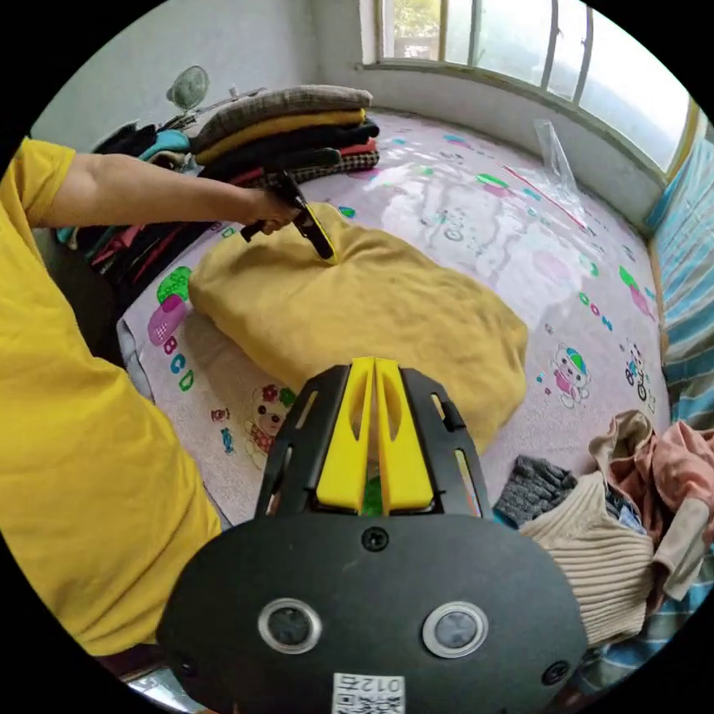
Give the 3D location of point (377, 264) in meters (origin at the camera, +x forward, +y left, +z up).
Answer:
(0.412, -0.037, 0.172)

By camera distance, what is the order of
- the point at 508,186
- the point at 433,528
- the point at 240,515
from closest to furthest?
the point at 433,528 < the point at 240,515 < the point at 508,186

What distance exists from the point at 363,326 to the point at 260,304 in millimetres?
184

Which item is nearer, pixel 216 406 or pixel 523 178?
pixel 216 406

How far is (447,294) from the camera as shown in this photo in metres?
0.38

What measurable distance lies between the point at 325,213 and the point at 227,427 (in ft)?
1.63

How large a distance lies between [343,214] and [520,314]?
1.822ft

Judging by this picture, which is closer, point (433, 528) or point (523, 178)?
point (433, 528)

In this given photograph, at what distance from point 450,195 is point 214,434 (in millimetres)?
961

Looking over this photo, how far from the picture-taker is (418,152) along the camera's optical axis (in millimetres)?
834

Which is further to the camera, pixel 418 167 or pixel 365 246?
pixel 418 167

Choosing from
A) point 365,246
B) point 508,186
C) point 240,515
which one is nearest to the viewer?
point 240,515

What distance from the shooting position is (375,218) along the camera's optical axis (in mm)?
600

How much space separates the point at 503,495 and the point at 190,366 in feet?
2.18

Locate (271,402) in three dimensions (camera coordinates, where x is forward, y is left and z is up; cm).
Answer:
(40.1, 15.4, -8.1)

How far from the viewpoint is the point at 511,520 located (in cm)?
28.6

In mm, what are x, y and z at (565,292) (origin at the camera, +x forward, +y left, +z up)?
(481, -590, 185)

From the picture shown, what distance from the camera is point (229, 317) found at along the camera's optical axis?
1.230 ft

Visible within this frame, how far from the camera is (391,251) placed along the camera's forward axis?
0.42m

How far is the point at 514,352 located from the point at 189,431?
2.070ft

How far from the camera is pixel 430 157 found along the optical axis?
31.74 inches

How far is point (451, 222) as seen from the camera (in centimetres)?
58.9

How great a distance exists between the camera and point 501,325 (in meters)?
0.37
